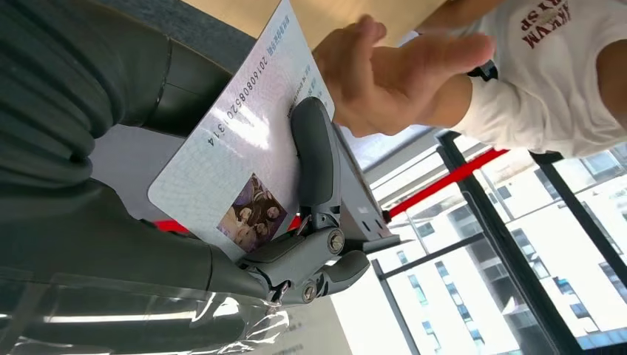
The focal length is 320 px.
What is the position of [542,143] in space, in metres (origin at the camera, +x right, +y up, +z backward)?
(0.452, 0.077, -0.621)

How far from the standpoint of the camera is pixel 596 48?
21.12 inches

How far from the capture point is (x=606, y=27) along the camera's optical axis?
0.528 meters

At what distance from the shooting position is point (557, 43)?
57.0cm

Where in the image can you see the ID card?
[245, 159]

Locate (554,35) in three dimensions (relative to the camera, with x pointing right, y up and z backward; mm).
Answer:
(439, 266, -571)

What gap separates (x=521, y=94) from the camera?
1.973ft

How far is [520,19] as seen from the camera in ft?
1.962

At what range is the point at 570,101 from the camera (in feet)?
1.885

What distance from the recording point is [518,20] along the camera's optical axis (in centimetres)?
59.9

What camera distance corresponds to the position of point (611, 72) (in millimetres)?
520
